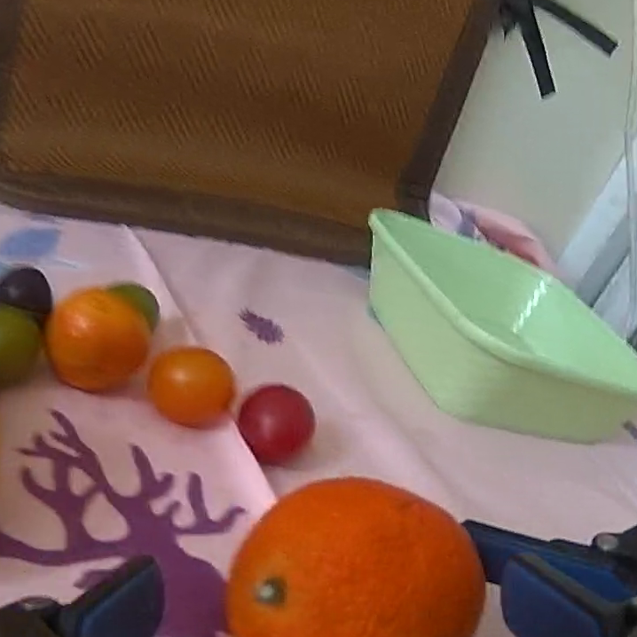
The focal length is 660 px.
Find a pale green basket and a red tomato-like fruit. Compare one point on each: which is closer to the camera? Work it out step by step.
Pale green basket: at (500, 344), depth ≈ 30.4 cm
Red tomato-like fruit: at (273, 420), depth ≈ 24.1 cm
Compare the depths: 24.1 < 30.4
Answer: red tomato-like fruit
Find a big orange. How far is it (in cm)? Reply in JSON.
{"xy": [96, 333], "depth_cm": 22.1}
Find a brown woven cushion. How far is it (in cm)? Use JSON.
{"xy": [234, 16], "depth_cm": 39.4}
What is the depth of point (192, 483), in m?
0.23
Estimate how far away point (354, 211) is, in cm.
52.0
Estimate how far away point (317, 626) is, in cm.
12.5
